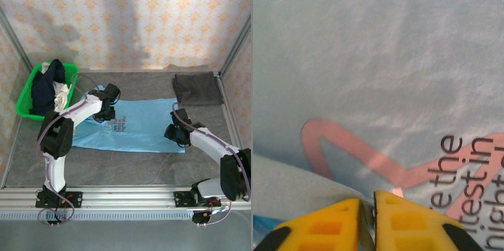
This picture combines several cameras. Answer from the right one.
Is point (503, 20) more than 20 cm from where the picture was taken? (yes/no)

no

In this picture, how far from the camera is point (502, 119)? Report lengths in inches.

5.4 in

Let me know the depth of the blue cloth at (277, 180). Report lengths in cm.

12.4 cm

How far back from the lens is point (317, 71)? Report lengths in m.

0.131 m

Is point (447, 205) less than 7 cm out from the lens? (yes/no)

no

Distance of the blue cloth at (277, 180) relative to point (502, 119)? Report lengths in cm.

14.9 cm

